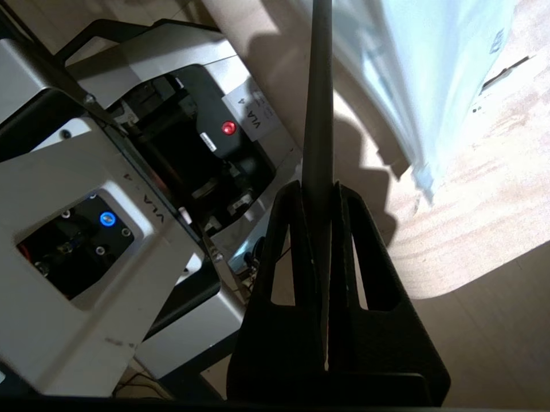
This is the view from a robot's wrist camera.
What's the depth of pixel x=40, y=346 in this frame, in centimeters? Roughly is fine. From the lens, pixel x=40, y=346 is about 19 centimeters away.
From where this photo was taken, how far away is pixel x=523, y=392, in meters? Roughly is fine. Pixel x=523, y=392 appears at a camera distance of 1.19 meters.
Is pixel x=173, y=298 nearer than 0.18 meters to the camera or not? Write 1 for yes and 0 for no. 0
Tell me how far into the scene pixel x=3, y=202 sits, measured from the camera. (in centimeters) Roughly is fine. Relative to the camera, pixel x=3, y=202 sits at a depth of 22 centimeters.
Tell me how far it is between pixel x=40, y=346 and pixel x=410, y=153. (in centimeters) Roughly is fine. The distance separating pixel x=40, y=346 and pixel x=410, y=153 is roughly 22 centimeters.
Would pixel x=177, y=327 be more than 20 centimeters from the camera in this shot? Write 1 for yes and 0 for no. 1
